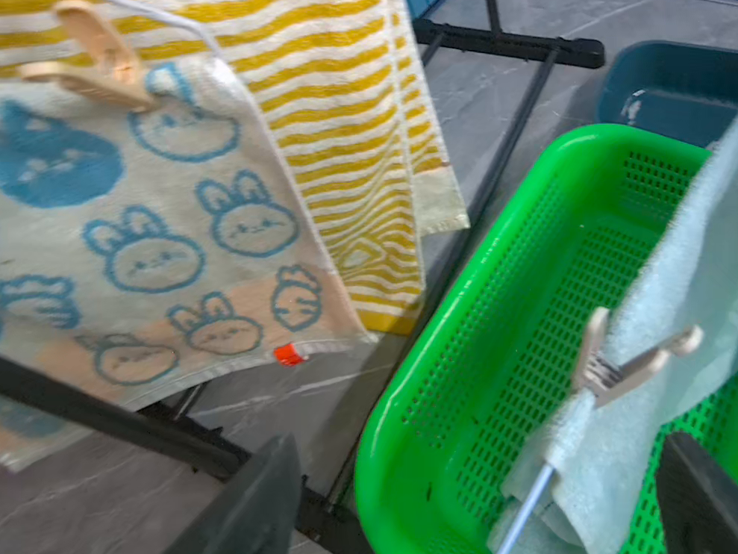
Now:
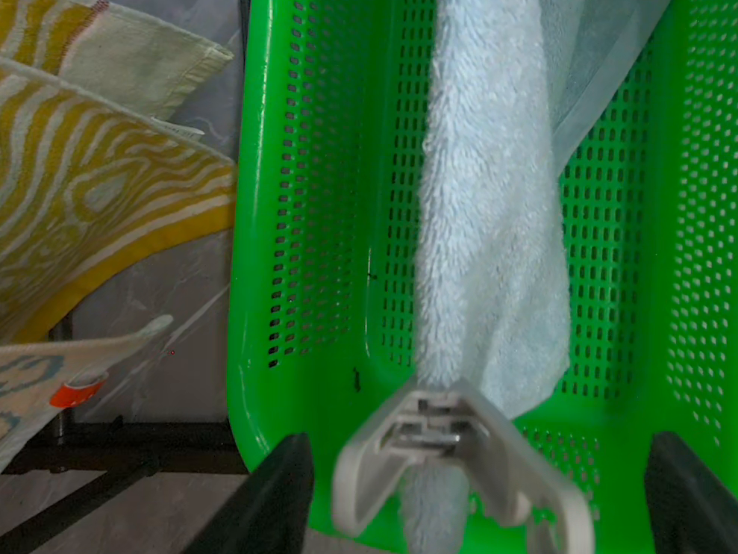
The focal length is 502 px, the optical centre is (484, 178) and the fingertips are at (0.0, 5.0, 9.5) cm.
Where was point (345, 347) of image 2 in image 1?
[433, 460]
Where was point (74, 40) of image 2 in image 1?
[424, 171]
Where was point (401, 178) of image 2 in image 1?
[528, 360]
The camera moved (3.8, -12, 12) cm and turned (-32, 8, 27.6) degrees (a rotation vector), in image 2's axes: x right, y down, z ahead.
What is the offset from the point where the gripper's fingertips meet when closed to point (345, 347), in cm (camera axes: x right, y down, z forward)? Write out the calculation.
Match in image 1: (433, 460)
Lens distortion: small
With the camera's turn undone = (433, 460) rotated by (32, -8, -27.6) degrees = (432, 173)
Disparity in y = 173 - 347 = -174 px
Pixels from centre = 173 - 178 = -5 px
Depth = (focal length × move down - pixels from centre × move ahead) / disparity = (502 × (-12) - (-5) × 12) / (-174) = (-6024 - (-60)) / (-174) = -5964 / (-174) = 34.3 cm
Right of the camera ≈ -9.4 cm
Down from the camera ≈ 10.8 cm
From the fingertips = (right, down, depth) - fingertips = (-9.4, 10.8, 34.3) - (0.0, 5.0, 9.5) = (-9.4, 5.8, 24.8) cm
Between the fingers? no
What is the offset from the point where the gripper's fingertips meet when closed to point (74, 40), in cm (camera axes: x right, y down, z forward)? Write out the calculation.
Match in image 1: (424, 171)
Lens distortion: small
With the camera's turn undone = (424, 171) rotated by (32, -8, -27.6) degrees = (264, -80)
Disparity in x = 264 - 74 = 190 px
Pixels from centre = 264 - 484 = -220 px
Depth = (focal length × move right - pixels from centre × move ahead) / disparity = (502 × 3.8 - (-220) × 12) / 190 = (1907.6 - (-2640)) / 190 = 4547.6 / 190 = 23.9 cm
Right of the camera ≈ -19.5 cm
Down from the camera ≈ -6.1 cm
From the fingertips = (right, down, depth) - fingertips = (-19.5, -6.1, 23.9) - (0.0, 5.0, 9.5) = (-19.5, -11.1, 14.4) cm
Between the fingers? no
